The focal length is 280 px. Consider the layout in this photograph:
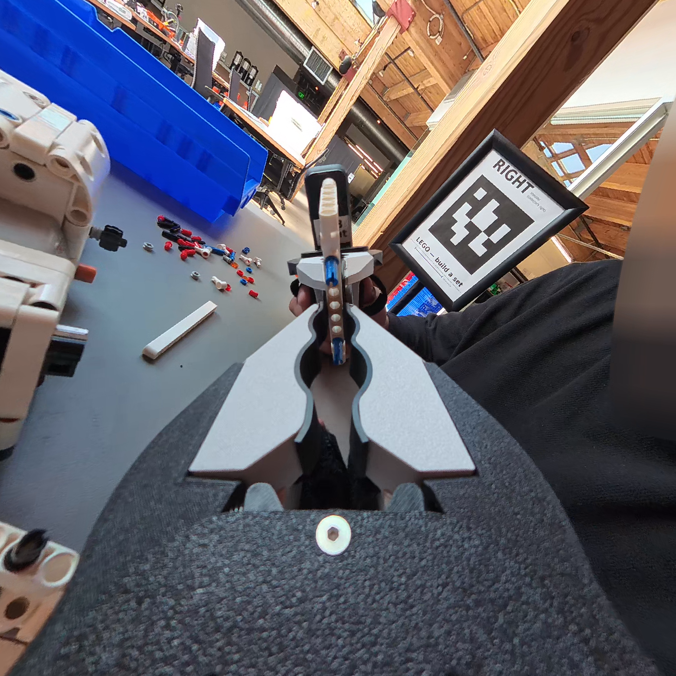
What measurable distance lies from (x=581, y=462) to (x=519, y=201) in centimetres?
54.4

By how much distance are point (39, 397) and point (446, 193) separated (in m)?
0.74

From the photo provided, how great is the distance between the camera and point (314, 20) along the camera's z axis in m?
4.89

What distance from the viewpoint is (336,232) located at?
0.12 meters

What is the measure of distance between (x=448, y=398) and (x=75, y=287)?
0.750 ft

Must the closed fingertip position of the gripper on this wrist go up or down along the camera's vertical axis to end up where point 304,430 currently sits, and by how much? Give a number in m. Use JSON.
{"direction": "down", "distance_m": 0.038}

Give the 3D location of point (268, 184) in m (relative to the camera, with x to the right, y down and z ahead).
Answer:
(-0.773, -1.713, 3.169)

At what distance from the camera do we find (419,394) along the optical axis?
0.275 feet

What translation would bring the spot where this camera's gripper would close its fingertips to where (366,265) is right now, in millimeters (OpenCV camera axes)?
(21, -41, 62)

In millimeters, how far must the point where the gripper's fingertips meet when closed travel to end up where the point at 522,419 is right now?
249

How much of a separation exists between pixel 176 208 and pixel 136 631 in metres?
0.41

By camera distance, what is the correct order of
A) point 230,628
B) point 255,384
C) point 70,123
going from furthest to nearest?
point 70,123
point 255,384
point 230,628

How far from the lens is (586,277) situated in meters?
0.32

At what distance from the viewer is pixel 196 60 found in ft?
7.60

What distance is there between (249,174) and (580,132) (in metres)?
4.86

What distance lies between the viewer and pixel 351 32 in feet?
16.21

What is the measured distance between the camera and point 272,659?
0.04 metres

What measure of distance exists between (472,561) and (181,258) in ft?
1.03

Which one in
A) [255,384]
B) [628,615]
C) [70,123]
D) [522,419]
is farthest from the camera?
[522,419]

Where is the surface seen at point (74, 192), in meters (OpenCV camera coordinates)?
(-0.099, -0.055, 0.106)

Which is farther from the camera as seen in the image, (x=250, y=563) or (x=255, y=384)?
(x=255, y=384)

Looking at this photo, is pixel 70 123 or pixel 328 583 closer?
pixel 328 583

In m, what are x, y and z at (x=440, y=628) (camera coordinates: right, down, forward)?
(0.014, 0.041, 0.040)

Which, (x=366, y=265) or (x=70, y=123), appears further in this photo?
(x=366, y=265)

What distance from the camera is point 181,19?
4.60 meters

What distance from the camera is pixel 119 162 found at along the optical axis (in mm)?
341

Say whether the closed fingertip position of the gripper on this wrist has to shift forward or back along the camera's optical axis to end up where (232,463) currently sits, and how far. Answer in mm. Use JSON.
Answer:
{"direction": "back", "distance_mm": 87}
